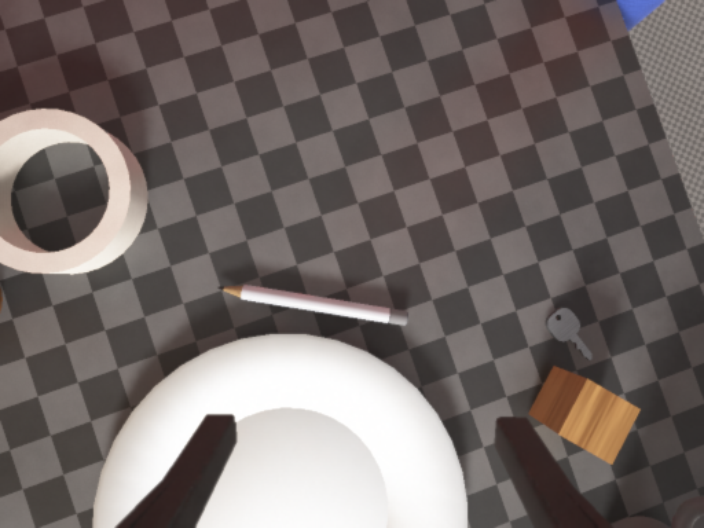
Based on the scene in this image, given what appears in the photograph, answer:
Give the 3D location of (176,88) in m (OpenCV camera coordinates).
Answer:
(-0.119, -0.119, 0.279)

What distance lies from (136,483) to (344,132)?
26.3 cm

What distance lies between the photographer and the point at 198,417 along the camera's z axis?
262mm

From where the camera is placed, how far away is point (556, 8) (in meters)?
0.295

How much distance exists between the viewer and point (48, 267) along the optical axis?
0.247m

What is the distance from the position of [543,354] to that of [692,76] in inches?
41.89

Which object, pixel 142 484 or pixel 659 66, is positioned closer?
pixel 142 484

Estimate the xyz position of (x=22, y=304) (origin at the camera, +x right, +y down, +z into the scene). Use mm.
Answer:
(-215, 27, 268)

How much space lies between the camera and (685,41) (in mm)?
957

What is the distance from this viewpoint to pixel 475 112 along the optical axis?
11.39 inches

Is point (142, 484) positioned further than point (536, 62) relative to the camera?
No

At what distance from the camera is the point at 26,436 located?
0.265 meters

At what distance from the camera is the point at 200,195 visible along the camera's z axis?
0.909 ft

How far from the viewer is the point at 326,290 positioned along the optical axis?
0.279 metres

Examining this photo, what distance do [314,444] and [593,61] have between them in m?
0.332

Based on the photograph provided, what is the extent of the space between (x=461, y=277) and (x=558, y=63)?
169 millimetres

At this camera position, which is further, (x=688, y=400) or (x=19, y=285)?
(x=688, y=400)
